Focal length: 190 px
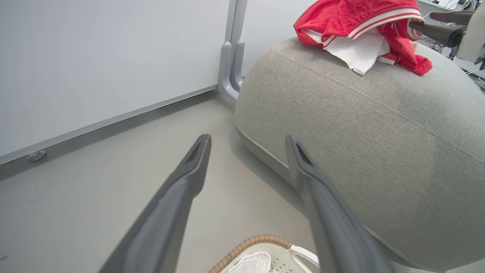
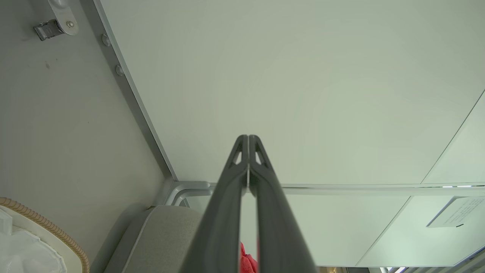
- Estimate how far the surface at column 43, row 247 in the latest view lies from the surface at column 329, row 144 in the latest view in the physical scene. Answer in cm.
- approximately 80.2 centimeters
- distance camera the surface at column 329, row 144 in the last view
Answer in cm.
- approximately 67.9 centimeters
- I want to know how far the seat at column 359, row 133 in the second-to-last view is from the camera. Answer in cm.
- approximately 30.5 centimeters
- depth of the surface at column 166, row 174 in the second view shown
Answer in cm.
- approximately 93.7 centimeters
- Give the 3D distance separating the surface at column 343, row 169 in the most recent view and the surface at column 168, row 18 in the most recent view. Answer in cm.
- approximately 81.6 centimeters
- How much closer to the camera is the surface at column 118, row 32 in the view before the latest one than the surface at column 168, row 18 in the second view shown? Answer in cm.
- 10.5 centimeters
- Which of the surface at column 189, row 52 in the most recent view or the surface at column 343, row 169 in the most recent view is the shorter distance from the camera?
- the surface at column 189, row 52 in the most recent view
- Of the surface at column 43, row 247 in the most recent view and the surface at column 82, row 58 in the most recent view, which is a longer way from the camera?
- the surface at column 82, row 58 in the most recent view
